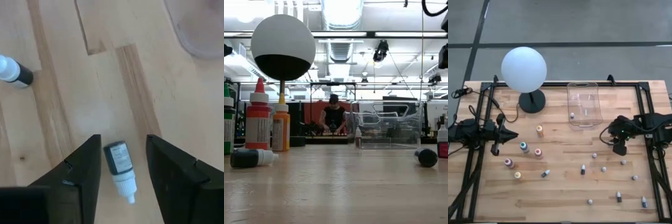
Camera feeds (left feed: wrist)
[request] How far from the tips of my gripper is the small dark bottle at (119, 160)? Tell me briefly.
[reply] roughly 5.0 centimeters
